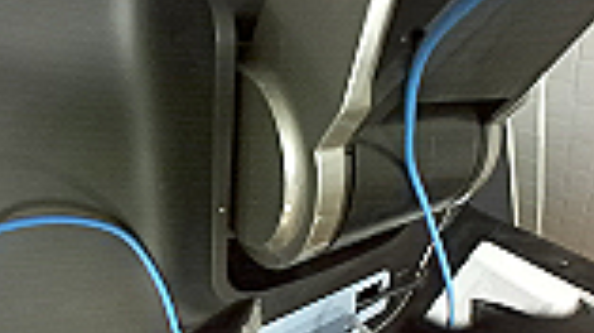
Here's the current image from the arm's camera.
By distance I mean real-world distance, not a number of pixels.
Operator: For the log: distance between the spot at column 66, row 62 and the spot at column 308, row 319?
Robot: Somewhere around 10.5 inches.
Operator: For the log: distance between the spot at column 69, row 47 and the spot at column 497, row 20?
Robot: Somewhere around 7.4 inches.
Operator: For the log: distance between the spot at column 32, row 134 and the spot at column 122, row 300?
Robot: Somewhere around 4.2 inches.
